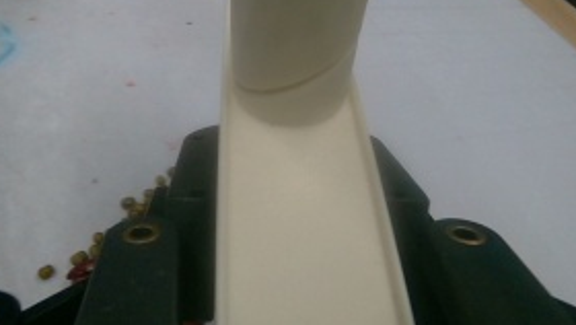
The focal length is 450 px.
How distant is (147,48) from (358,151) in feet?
0.579

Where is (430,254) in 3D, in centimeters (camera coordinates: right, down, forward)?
(2.2, 1.4, 7.3)

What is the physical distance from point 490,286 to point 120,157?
154mm

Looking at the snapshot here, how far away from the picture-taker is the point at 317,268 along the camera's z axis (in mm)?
73

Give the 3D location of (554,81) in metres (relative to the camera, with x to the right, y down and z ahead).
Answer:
(0.170, -0.052, 0.303)

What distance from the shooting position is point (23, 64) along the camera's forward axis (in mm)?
201

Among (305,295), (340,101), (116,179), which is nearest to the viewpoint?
(305,295)

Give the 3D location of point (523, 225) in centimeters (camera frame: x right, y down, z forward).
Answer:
(10.6, 2.8, 21.4)

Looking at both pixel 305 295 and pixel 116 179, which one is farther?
pixel 116 179

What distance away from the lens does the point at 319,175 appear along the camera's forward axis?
0.085 meters

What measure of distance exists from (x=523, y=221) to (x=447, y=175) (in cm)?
3.8

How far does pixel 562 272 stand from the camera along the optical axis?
0.664ft

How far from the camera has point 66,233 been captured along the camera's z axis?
0.507ft

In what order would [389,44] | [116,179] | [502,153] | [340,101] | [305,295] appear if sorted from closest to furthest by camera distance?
[305,295], [340,101], [116,179], [502,153], [389,44]

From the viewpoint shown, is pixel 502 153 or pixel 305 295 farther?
pixel 502 153

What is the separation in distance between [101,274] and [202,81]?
0.569 feet

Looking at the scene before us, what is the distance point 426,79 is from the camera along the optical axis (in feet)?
0.891

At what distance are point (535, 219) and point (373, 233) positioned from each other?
17.3 cm

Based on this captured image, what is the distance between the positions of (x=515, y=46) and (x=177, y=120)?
245mm

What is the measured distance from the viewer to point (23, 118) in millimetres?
182

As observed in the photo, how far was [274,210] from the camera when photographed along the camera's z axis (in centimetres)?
8.0

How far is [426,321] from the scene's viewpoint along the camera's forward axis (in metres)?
0.071
